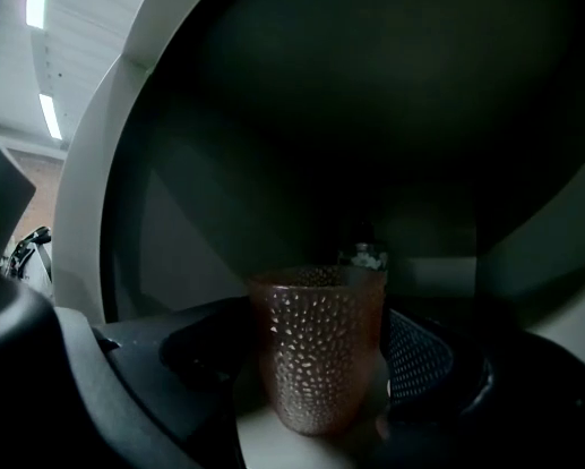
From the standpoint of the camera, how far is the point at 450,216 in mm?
240

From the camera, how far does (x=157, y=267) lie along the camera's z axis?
4.34 inches

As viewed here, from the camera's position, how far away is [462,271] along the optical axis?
0.741 ft

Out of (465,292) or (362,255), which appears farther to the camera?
(465,292)

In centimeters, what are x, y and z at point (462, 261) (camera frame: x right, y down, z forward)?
(30.7, 5.8, 22.7)

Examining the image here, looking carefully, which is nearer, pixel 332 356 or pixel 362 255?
pixel 332 356

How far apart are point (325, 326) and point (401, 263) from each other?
30.8 centimetres

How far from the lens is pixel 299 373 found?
0.065 m

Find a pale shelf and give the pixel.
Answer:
(290, 460)

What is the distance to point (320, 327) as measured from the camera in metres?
0.061

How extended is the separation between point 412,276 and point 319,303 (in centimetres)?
31.8

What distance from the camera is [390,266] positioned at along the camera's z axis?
0.306m

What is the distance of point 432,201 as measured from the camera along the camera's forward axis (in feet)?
0.847

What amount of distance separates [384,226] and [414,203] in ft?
0.250

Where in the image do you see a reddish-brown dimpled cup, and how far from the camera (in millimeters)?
(317, 347), 62 millimeters

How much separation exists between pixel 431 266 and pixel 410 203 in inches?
5.14

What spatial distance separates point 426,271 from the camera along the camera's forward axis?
0.268 metres

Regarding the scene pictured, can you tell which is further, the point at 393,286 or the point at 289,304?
the point at 393,286

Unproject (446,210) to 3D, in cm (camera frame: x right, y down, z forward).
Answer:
(28.7, -4.0, 24.4)
